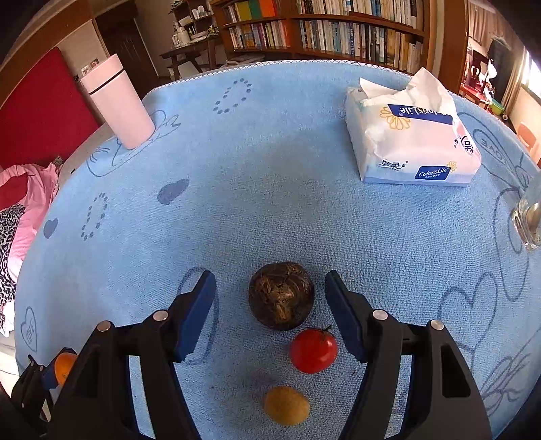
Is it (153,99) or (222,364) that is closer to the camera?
(222,364)

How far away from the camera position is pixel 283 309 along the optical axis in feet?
0.347

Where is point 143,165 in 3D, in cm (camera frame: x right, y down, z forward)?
(-15.9, -7.2, 22.6)

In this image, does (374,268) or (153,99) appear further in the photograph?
(153,99)

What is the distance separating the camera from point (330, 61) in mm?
224

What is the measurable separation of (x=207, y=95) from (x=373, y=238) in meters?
0.303

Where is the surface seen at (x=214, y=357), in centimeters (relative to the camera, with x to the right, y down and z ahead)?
(-3.6, 9.2, 11.6)

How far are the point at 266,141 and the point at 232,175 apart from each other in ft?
0.169

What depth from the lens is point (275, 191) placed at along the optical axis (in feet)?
0.554

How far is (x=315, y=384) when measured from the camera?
97 millimetres

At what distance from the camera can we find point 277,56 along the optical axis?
122.9cm

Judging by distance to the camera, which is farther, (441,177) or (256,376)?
(441,177)

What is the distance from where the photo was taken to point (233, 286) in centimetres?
13.7

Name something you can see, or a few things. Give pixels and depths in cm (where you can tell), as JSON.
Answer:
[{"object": "small yellow fruit", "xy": [286, 406]}, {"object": "white tissue pack", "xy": [411, 135], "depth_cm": 11.9}, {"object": "red cherry tomato", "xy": [314, 350], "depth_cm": 9.2}, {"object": "dark brown round fruit", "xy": [281, 295], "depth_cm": 10.8}]

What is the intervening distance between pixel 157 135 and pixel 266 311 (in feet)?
0.970

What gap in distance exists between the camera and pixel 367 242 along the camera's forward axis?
0.133 metres

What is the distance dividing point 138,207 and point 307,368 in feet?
0.685

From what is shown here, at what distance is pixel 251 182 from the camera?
17.8 cm
